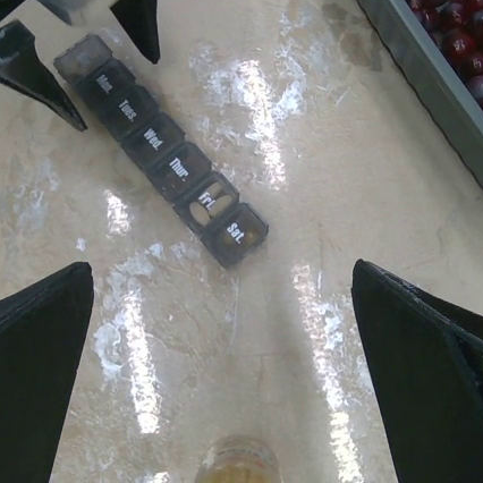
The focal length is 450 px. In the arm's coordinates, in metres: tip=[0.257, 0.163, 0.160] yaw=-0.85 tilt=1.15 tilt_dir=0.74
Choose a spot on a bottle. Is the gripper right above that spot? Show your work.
Bottle: pixel (237, 459)
Going straight down, the gripper lands at: (235, 305)
Gap right in the picture ≈ 0.002 m
Gap up in the picture ≈ -0.083 m
Picture right, in the arm's axes = (cos(yaw), sin(yaw)) = (cos(-0.85), sin(-0.85)) = (0.660, -0.751)
Picture up, in the arm's axes = (-sin(yaw), cos(yaw)) = (0.751, 0.660)
Move = gap right * picture right + gap up * picture up = 0.002 * (0.660, -0.751) + (-0.083) * (0.751, 0.660) = (-0.061, -0.056) m
Target = tip + move = (0.257, 0.163) + (-0.061, -0.056) = (0.196, 0.107) m
Distance to move = sqrt((-0.061)^2 + (-0.056)^2) = 0.083 m
Lined up (within 0.02 m)? 0.083 >= 0.02, so no
